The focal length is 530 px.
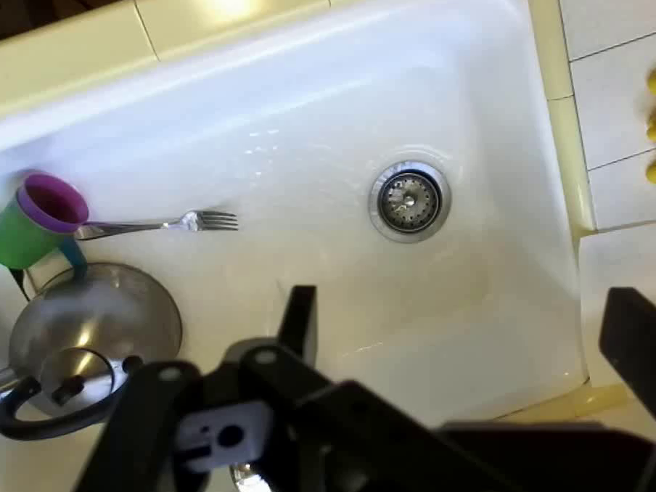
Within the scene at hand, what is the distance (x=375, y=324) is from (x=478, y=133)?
0.296 meters

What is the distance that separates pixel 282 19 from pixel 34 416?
0.583m

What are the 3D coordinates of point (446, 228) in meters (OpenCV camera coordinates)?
(0.161, -0.024, 0.713)

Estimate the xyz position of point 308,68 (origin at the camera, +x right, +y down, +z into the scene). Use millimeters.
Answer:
(-23, -210, 635)

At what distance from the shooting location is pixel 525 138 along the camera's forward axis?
0.581 meters

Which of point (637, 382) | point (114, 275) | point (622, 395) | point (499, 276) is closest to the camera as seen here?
point (637, 382)

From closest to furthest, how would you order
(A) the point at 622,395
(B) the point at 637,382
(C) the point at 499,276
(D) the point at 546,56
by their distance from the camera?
(B) the point at 637,382 < (D) the point at 546,56 < (A) the point at 622,395 < (C) the point at 499,276

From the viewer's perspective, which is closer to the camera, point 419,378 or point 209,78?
point 209,78

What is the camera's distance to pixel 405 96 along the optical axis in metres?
0.656

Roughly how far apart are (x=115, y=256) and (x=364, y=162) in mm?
344

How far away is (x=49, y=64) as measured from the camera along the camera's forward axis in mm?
476

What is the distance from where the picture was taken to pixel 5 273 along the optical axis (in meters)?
0.697

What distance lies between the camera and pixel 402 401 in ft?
2.210

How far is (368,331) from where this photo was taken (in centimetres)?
75.6

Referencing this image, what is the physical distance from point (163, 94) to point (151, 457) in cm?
52.1

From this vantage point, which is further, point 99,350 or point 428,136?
point 428,136

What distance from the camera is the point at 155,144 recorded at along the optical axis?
65.9 cm

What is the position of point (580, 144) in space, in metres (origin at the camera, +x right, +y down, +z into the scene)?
(0.265, -0.107, 0.544)

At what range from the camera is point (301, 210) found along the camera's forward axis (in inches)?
27.47

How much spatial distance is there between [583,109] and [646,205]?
0.133 m

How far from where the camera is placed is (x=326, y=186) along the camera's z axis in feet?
2.262

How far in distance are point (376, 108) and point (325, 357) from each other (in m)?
0.352

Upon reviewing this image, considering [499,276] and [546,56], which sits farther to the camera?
[499,276]
